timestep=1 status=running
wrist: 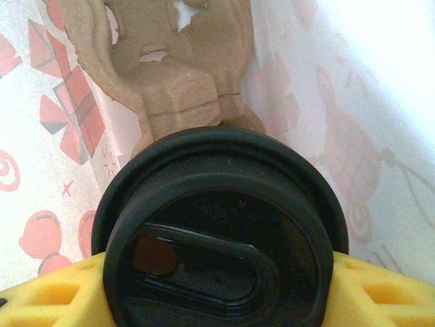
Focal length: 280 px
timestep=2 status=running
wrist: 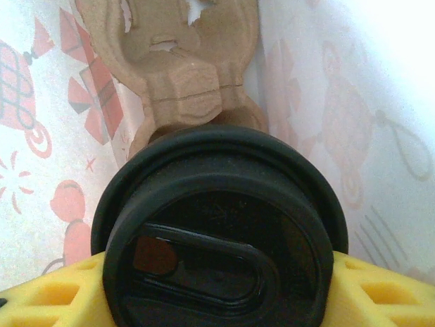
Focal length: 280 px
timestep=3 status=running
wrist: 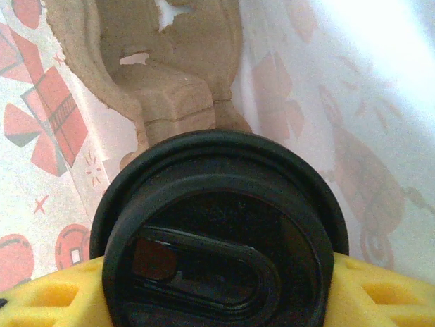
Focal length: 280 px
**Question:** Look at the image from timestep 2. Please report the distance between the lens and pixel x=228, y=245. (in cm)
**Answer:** 7.5 cm

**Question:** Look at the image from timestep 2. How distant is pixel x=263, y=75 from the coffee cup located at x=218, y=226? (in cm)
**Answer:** 17.0 cm

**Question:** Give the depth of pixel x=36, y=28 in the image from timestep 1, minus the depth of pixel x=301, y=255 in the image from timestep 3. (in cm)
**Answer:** 6.5 cm

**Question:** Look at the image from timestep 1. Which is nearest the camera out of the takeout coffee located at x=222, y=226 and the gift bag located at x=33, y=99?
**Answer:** the takeout coffee

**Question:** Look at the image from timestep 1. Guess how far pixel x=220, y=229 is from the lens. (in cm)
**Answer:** 7.8 cm

